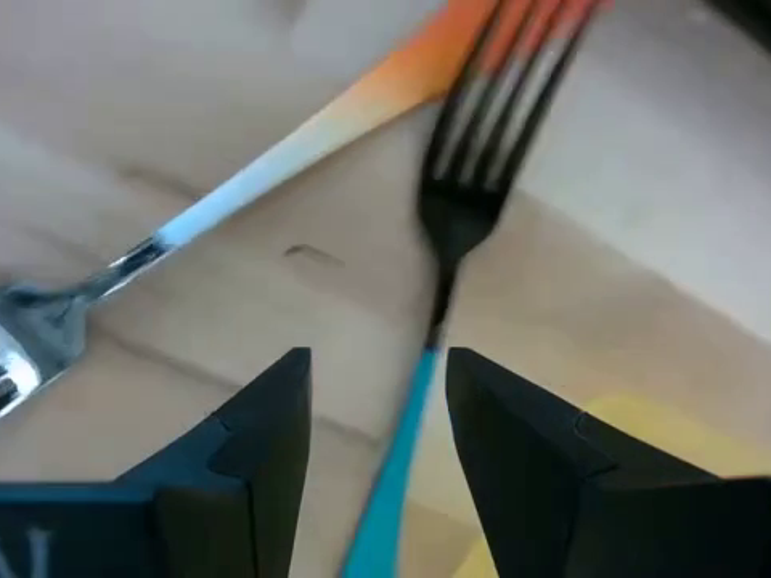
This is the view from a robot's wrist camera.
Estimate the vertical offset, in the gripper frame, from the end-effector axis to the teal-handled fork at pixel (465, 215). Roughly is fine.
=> 0.03 meters up
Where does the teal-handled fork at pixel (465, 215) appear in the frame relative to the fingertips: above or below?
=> above
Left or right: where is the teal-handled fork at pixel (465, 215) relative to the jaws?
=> right
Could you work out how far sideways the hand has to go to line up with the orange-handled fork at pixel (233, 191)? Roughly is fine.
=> 0.03 meters left
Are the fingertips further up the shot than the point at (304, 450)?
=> yes
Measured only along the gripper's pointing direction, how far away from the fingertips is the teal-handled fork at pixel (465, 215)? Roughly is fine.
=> 0.03 meters
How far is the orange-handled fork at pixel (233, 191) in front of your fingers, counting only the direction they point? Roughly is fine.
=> 0.02 meters
